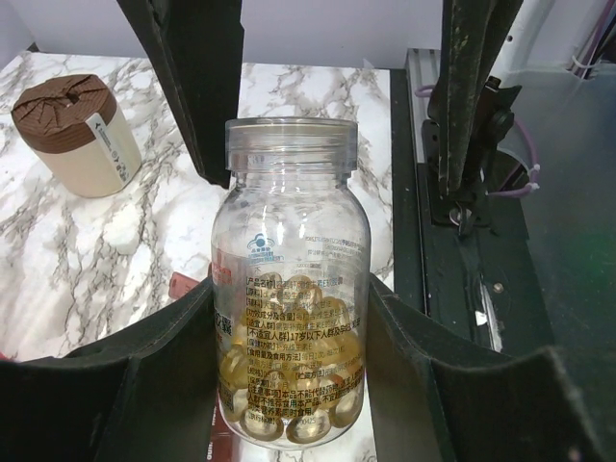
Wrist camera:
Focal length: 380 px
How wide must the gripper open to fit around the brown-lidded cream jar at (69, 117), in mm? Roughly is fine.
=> 105
